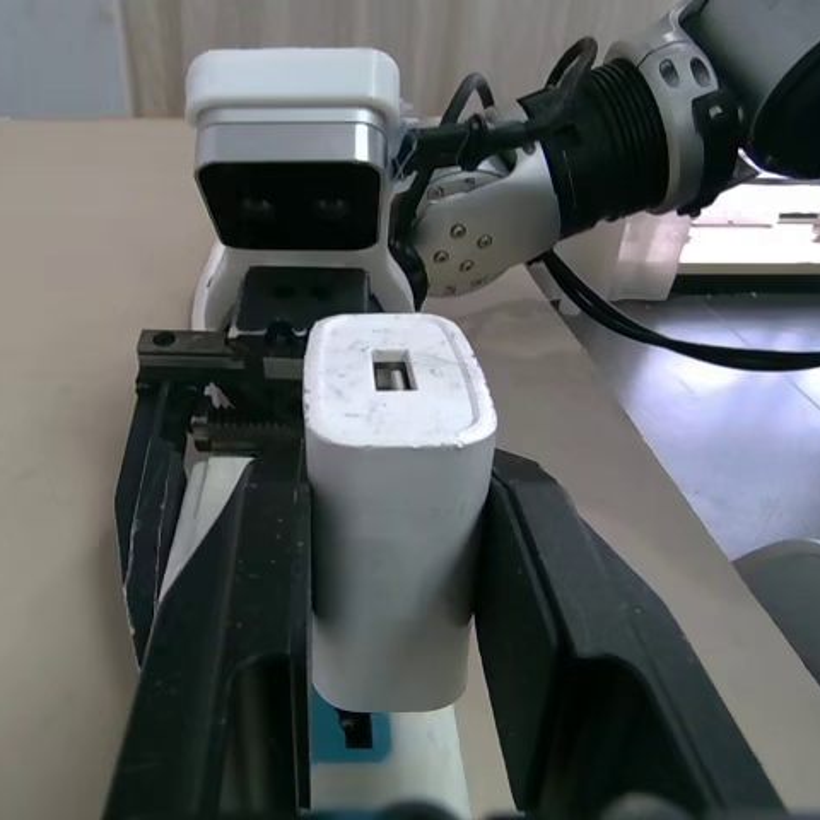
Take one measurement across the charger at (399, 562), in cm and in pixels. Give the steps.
Physical size: about 5.8 cm
Endpoints: (399, 313), (399, 711)
Size in pixels = 711 - 313 = 398 px
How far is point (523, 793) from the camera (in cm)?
7.1
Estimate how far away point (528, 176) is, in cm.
24.2
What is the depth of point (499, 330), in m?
0.310
